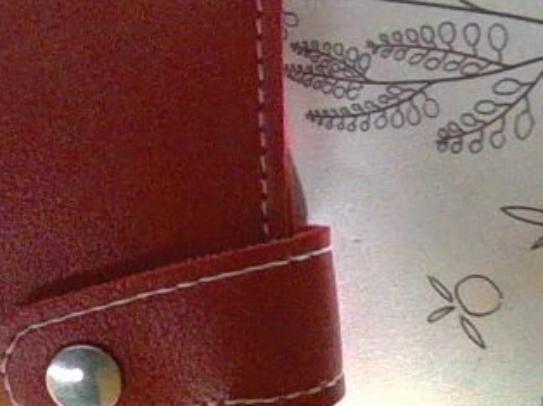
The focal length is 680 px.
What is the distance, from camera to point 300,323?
0.281 ft

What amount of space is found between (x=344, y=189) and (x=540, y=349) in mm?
33

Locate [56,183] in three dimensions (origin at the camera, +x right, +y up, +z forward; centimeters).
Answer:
(-2.7, 0.2, 8.5)

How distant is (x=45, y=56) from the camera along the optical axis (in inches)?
3.30

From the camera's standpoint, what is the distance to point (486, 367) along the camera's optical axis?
0.090m

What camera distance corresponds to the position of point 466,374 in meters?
0.091

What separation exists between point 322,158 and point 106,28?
34 mm

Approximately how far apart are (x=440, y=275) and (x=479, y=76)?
0.027 m

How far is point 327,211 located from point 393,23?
27 mm

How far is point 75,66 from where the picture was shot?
0.084m

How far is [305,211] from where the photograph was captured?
97mm

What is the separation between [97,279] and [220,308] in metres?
0.016

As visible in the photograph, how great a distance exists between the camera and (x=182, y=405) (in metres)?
0.085

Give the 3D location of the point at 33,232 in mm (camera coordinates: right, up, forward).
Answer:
(-30, -4, 86)

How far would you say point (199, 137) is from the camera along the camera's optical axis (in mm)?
86

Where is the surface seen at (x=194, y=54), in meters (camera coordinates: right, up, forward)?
(-0.010, 0.019, 0.085)

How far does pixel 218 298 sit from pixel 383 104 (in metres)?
0.034

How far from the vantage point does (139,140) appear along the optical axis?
3.37 inches
